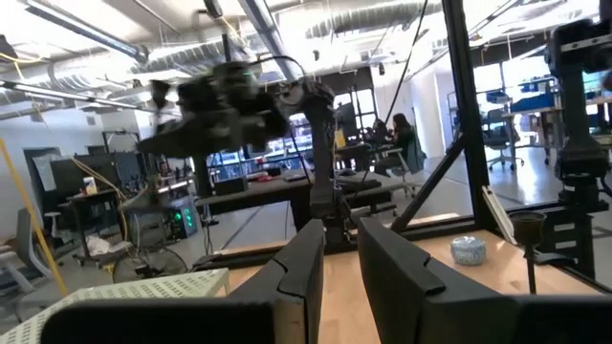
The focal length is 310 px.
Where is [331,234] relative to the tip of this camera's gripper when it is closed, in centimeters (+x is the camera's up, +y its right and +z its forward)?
(-13.0, 4.7, 66.8)

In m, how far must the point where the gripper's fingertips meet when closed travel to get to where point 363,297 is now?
0.474

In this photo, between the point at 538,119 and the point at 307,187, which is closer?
the point at 307,187

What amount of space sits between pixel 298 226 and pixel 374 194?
0.305m

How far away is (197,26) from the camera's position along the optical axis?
12.686 ft

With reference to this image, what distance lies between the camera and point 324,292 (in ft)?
1.883

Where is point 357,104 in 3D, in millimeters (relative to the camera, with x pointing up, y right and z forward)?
(1099, 756, 4824)

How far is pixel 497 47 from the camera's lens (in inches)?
174.14

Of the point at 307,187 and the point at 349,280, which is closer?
the point at 349,280

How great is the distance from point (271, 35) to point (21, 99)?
352.1 centimetres

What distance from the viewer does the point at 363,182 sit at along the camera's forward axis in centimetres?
115.5

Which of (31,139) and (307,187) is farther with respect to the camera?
(31,139)

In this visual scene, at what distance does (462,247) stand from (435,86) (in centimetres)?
450.9

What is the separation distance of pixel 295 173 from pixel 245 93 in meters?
0.882

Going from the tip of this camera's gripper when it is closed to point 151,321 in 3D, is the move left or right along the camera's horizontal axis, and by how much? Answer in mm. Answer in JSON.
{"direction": "left", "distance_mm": 28}

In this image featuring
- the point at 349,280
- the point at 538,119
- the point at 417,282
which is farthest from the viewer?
the point at 538,119

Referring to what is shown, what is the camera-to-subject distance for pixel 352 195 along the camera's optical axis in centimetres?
112.2

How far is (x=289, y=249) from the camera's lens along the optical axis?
0.080 m

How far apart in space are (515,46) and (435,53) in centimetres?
117.1

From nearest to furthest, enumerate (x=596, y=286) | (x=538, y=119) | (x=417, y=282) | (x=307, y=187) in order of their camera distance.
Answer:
(x=417, y=282)
(x=596, y=286)
(x=307, y=187)
(x=538, y=119)

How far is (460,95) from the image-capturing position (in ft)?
2.373

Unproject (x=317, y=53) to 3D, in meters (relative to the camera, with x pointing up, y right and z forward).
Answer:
(1.873, 0.143, 4.737)

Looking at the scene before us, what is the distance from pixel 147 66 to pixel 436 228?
4.616 metres

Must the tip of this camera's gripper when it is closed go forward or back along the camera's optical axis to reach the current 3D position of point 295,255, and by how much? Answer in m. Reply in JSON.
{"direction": "back", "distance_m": 0.033}

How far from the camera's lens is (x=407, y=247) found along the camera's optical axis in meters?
0.081

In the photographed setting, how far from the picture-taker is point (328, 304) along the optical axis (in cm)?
53.3

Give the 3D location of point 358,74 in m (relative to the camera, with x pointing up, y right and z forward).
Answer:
(1.571, 0.768, 4.801)
